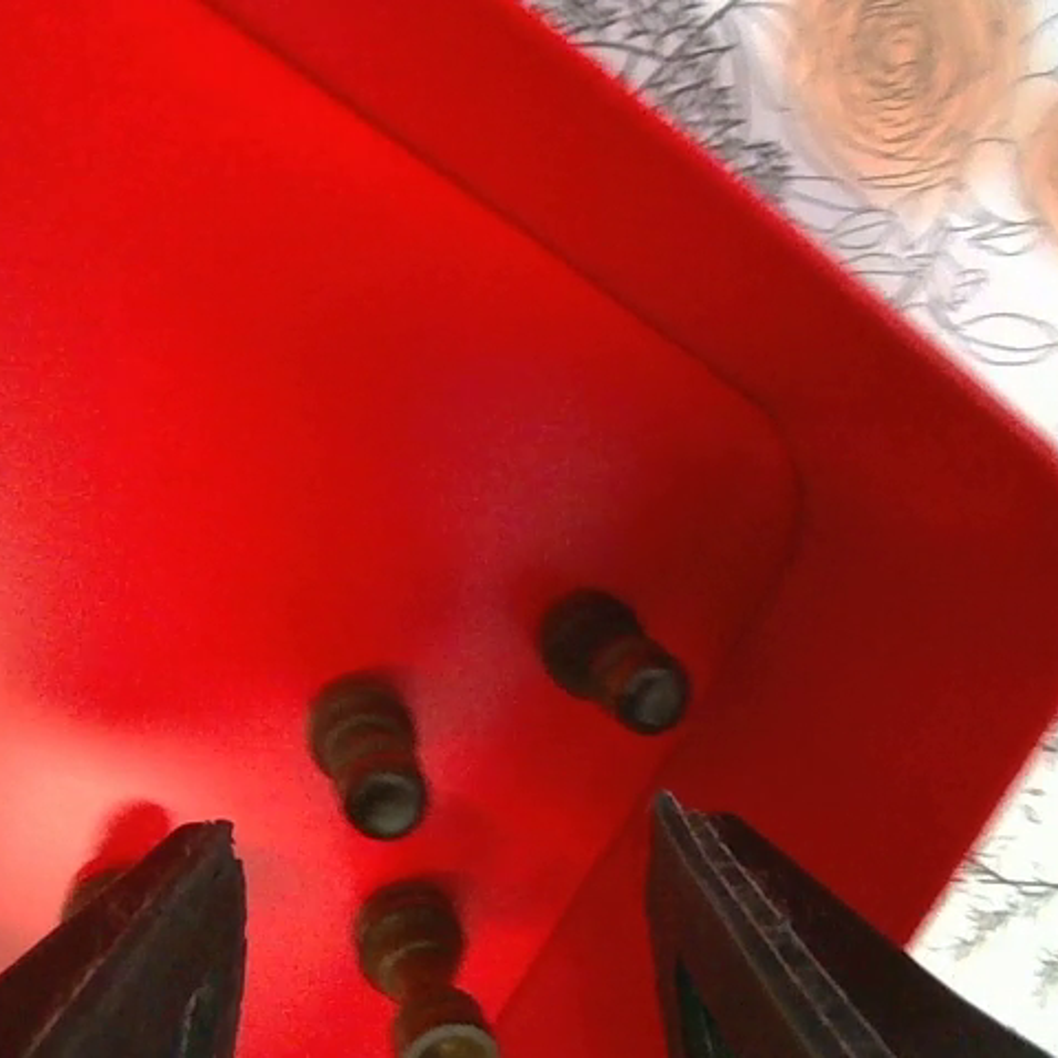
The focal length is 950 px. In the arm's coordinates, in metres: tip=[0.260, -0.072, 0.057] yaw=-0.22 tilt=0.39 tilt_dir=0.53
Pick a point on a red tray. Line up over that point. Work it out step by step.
Red tray: pixel (128, 351)
Where the gripper would land: (417, 785)
Error right in the picture ≈ -0.031 m
Error up in the picture ≈ 0.052 m
Picture right, in the arm's axes = (cos(yaw), sin(yaw)) = (cos(-0.22), sin(-0.22)) = (0.976, -0.218)
Picture up, in the arm's axes = (-sin(yaw), cos(yaw)) = (0.218, 0.976)
Move = error right · picture right + error up · picture up = -0.031 · (0.976, -0.218) + 0.052 · (0.218, 0.976) = (-0.019, 0.058) m
New position = tip + move = (0.260, -0.072) + (-0.019, 0.058) = (0.241, -0.014) m
Distance to move = √((-0.019)² + 0.058²) = 0.061 m
Lined up before moving (within 0.02 m)? 0.061 ≥ 0.02, so no
